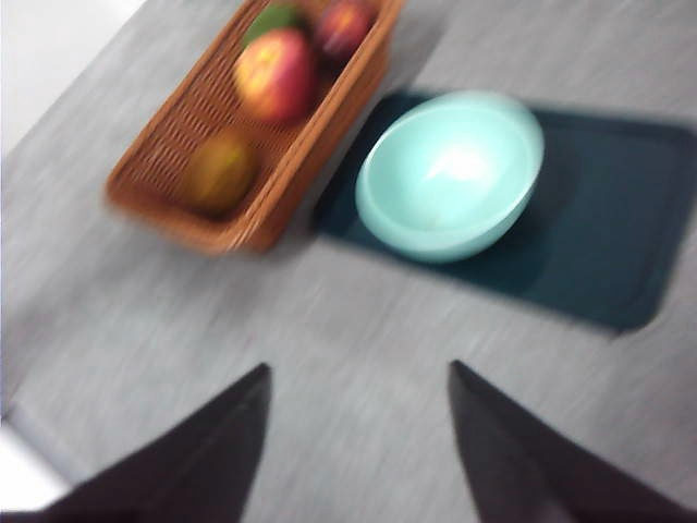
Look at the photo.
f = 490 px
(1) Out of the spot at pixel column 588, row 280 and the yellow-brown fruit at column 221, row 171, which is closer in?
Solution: The spot at pixel column 588, row 280, it seems.
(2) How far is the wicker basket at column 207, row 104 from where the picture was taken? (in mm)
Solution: About 509mm.
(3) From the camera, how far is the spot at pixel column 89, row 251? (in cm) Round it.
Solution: The depth is 52cm.
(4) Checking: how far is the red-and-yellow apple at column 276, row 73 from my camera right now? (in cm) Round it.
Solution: 44cm from the camera.
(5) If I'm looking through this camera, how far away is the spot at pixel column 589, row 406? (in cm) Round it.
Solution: Depth: 29cm.
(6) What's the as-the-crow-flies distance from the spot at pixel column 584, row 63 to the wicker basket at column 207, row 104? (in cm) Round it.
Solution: Just about 36cm.
